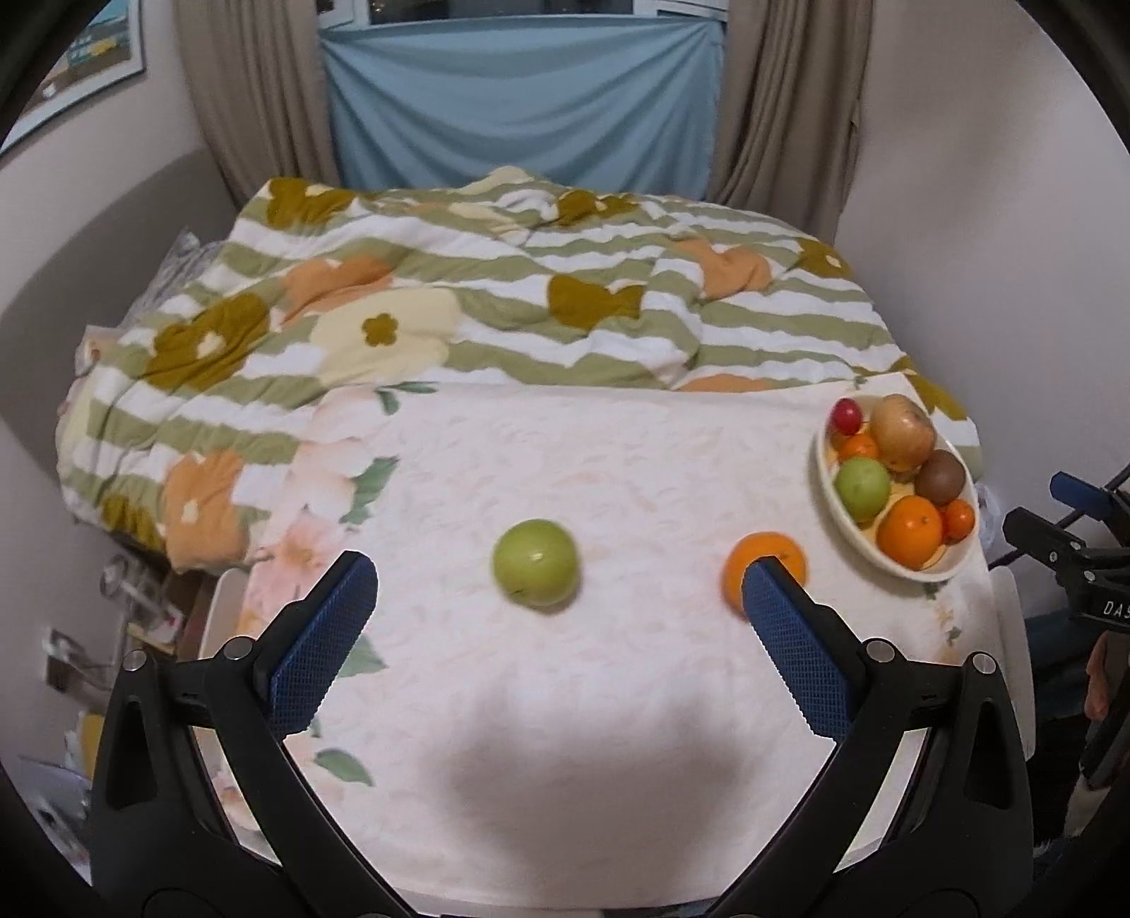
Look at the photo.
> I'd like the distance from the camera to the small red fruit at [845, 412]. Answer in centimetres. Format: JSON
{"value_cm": 31.7}
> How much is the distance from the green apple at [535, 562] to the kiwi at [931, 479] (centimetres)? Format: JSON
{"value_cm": 35.3}
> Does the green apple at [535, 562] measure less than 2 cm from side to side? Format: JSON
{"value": false}
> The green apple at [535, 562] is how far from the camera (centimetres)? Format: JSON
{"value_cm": 24.4}
